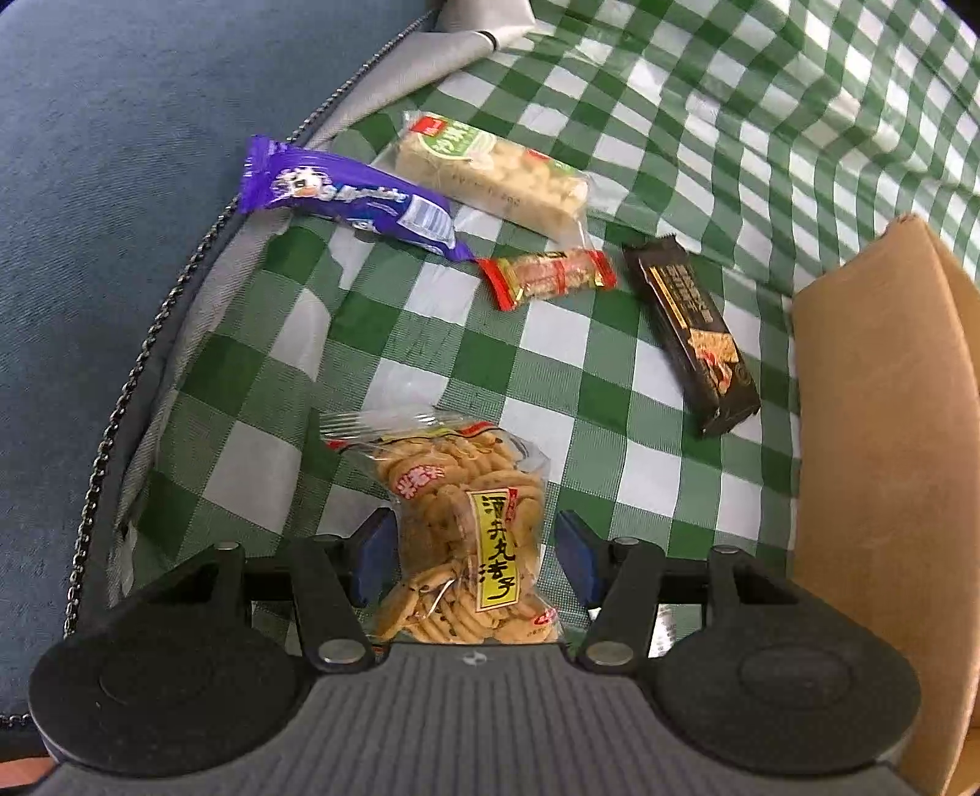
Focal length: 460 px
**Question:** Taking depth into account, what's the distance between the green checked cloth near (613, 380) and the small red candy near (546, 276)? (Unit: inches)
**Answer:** About 2.4 in.

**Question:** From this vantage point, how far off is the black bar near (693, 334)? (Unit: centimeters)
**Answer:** Approximately 22.0 cm.

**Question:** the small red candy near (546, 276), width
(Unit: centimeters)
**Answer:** Around 2.4 cm, I'd say.

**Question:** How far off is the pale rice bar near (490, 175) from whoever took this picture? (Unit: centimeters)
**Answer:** Close to 21.5 cm.

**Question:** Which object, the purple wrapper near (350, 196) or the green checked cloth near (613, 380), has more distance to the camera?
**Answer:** The green checked cloth is the more distant one.

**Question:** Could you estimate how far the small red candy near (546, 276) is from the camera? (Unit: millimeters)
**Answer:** I'd estimate 217 mm.

